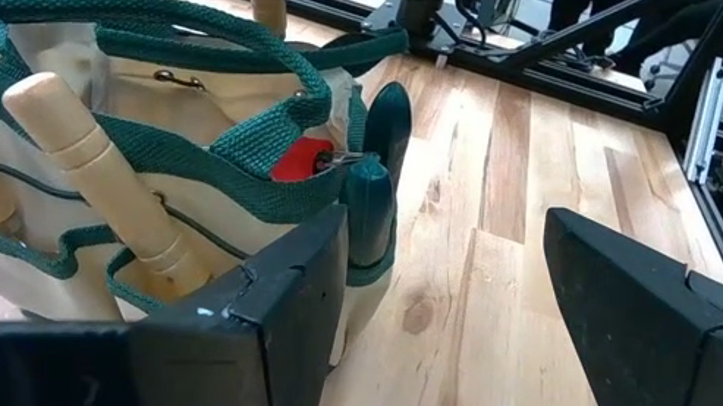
Q: State whether the pale wooden handle at (43, 104) appears left or right of the gripper.
A: Left
Q: My hand camera: how far up or down to the pale wooden handle at (43, 104) from my aim (centimeters)?
A: Up 2.8 cm
Q: How far is it, along the gripper's heading, from the fingertips to the pale wooden handle at (43, 104) (centimeters)?
A: 1.2 cm
